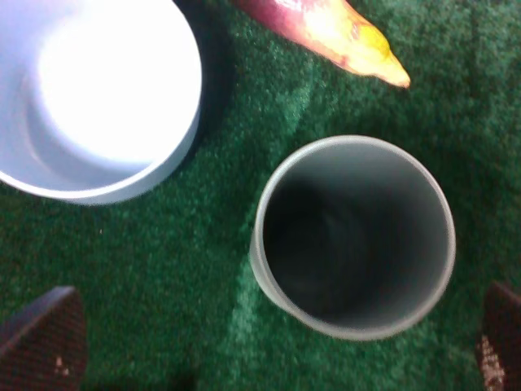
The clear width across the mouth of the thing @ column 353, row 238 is 65 mm.
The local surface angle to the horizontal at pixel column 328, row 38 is 56°.
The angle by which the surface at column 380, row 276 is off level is 90°.
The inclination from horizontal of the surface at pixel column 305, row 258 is 2°.
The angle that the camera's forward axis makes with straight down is 11°.
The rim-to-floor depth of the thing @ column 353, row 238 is 99 mm.
